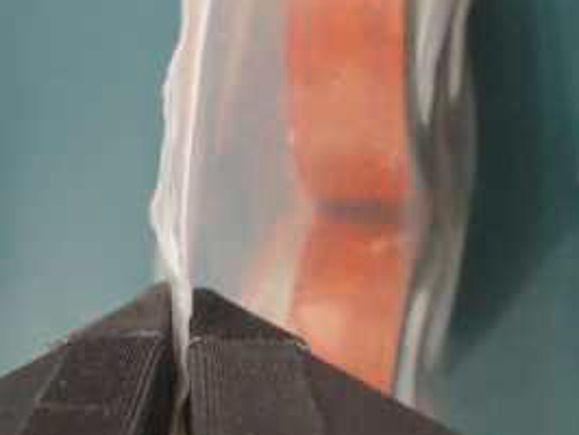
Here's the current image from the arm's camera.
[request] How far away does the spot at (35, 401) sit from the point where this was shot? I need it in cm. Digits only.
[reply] 11.1
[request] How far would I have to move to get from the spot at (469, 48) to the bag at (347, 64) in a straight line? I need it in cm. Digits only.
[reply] 10.9
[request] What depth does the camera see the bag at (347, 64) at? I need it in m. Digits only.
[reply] 0.229
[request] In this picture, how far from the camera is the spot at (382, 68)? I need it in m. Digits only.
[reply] 0.228
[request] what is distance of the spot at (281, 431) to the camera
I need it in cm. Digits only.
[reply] 10.4
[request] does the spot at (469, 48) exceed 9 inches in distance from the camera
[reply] yes
